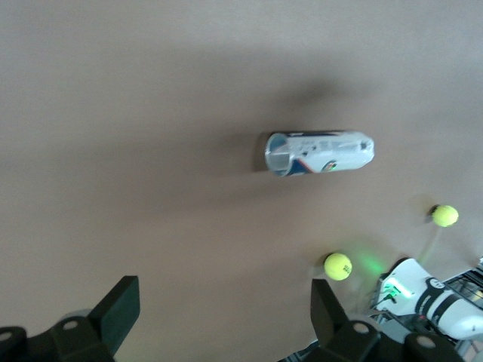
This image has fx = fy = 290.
How far to go forward till I'm level with the can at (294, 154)? (in centimetres)
33.4 cm.
The can right of the gripper?
Yep.
Teleop check: in the wrist view, should I jog up or down to line up with the can, and how far? (in centimetres)
Up by 8.3 cm.
